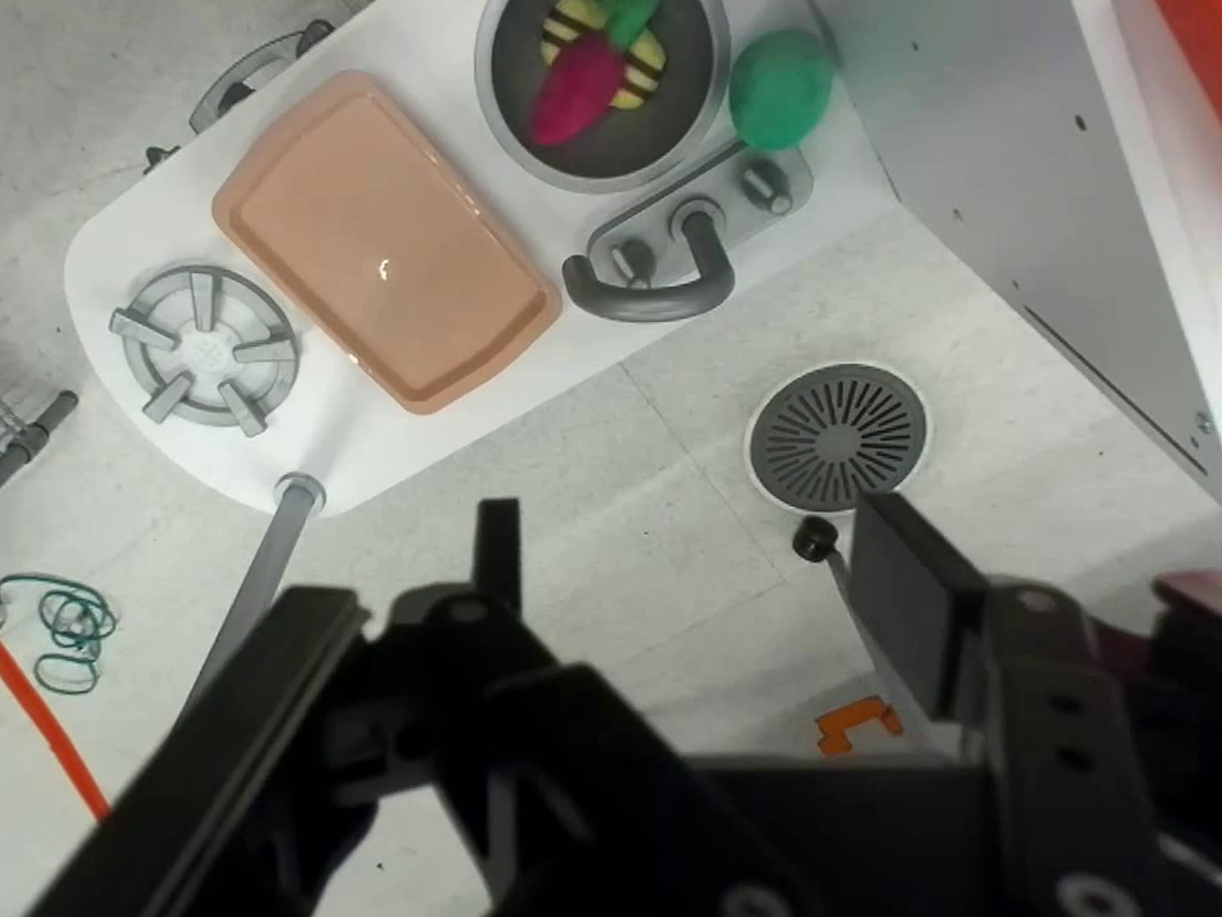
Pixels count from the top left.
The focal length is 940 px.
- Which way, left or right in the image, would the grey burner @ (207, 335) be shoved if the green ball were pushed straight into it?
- Left
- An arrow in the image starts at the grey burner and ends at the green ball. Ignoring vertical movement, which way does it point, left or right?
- Right
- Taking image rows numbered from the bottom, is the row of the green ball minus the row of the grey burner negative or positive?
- Positive
